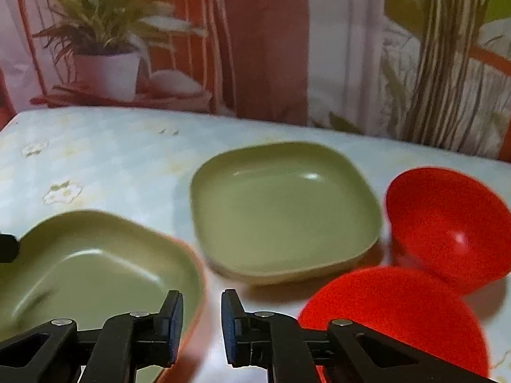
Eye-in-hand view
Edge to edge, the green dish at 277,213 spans 148 mm.
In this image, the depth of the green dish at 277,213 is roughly 299 mm.
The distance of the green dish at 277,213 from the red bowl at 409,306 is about 142 mm.
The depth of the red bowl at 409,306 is 184 mm.
